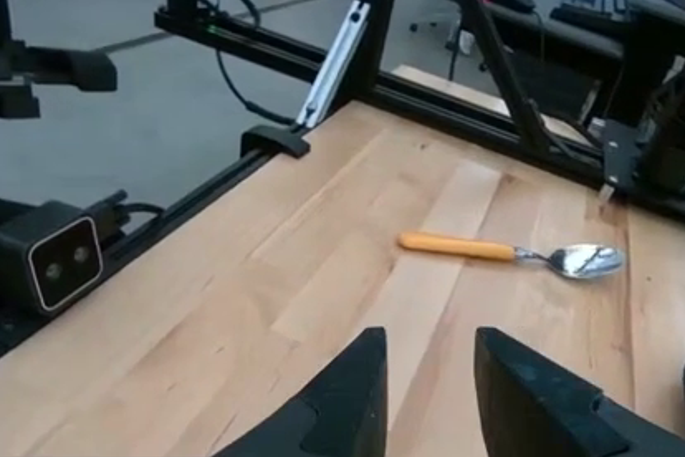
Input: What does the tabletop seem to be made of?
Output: The tabletop seems to be made of light-coloured wood.
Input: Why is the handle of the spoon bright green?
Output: The spoon's handle isn't green; it is a yellow-orange colour.
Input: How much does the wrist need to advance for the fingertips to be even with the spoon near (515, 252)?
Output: 32.3 cm.
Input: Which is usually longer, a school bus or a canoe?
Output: A school bus is usually longer than a canoe.
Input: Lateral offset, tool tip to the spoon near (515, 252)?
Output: 9.6 cm right.
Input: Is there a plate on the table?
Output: No, there isn't.
